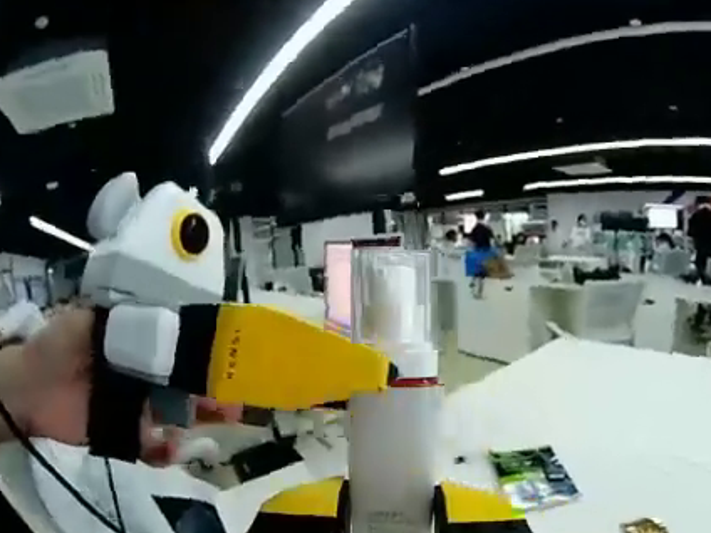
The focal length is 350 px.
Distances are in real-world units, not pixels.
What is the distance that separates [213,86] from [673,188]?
6410mm

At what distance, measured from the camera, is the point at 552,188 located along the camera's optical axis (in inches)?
207.11

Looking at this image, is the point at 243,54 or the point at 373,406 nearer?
the point at 373,406

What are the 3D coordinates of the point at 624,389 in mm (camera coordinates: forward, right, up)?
(615, 627, -270)

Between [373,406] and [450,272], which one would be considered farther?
[450,272]

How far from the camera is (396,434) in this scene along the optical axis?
9.2cm

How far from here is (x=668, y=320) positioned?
1.610 meters

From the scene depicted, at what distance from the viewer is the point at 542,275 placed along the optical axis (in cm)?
278.5

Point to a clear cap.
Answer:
[393, 294]

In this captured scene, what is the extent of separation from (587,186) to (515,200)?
4.360 feet

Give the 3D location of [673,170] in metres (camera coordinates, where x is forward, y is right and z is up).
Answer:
(3.737, 4.825, 1.790)

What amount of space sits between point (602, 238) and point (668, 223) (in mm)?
1231

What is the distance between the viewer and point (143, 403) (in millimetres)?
138

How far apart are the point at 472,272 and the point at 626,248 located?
3.370 metres

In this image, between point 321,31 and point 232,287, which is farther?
point 321,31

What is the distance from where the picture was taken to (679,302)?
160.5cm

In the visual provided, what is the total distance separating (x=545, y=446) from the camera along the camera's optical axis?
48.4 centimetres

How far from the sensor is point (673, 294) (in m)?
1.644
